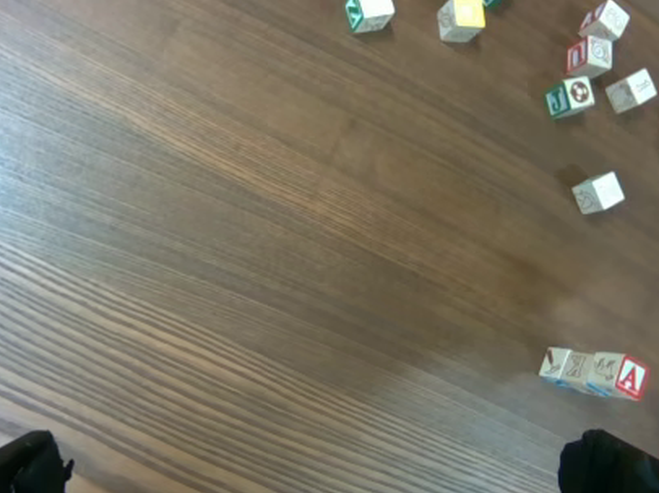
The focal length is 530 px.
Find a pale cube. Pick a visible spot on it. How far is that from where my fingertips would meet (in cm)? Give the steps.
Where the fingertips would meet: pixel (315, 460), depth ≈ 9.5 cm
Pale cube: pixel (369, 5), depth ≈ 45.3 cm
Forward = object depth − fingertip depth = 45.3 − 9.5 = 35.8 cm
Right of the fingertips ≈ 4.3 cm
Down from the fingertips ≈ -26.6 cm
Distance = √(forward² + right² + down²) = √(35.8² + 4.3² + (-26.6)²) = 44.8 cm
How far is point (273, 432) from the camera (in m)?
0.430
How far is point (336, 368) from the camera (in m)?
0.449
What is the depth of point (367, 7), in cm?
45.3
